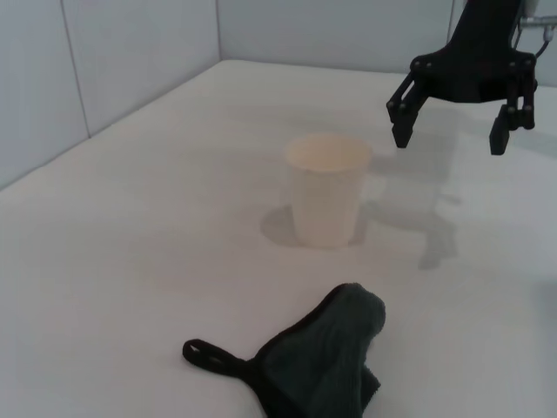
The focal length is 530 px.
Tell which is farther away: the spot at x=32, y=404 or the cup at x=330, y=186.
The cup at x=330, y=186 is farther.
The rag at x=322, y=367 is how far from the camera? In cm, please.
Approximately 32.4 centimetres.
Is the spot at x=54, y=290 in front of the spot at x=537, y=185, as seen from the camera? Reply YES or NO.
YES
